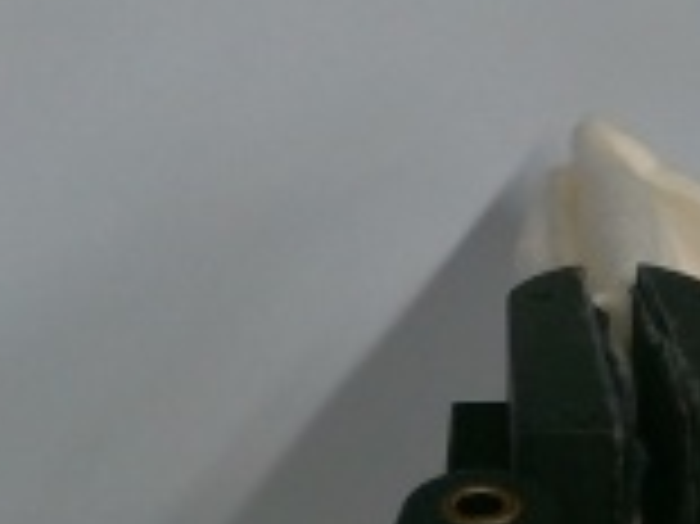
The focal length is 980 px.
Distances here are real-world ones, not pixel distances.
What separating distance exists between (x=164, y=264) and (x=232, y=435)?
4.3cm

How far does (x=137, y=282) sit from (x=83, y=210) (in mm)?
23

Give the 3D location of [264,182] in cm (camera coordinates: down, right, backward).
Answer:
(-1.8, -1.8, -23.0)

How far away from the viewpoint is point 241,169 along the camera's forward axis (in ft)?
0.761

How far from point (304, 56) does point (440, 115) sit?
0.038 metres

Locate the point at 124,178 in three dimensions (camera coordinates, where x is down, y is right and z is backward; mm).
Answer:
(-18, -48, -229)

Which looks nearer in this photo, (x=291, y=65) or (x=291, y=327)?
(x=291, y=327)

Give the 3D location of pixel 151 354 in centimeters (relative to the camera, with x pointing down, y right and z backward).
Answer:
(1.8, -3.8, -20.1)

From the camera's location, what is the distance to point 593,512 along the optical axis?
0.075 metres

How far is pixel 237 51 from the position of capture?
0.257m

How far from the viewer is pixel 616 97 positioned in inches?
10.07

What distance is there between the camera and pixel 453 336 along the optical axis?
0.207m

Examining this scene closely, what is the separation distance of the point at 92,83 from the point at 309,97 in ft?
0.165

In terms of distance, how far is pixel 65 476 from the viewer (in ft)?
0.607

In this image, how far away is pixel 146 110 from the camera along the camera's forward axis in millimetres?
242

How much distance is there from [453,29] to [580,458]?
20.8cm

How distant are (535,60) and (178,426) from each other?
0.138m

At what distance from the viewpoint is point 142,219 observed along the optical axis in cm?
22.2

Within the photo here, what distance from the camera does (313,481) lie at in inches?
7.31
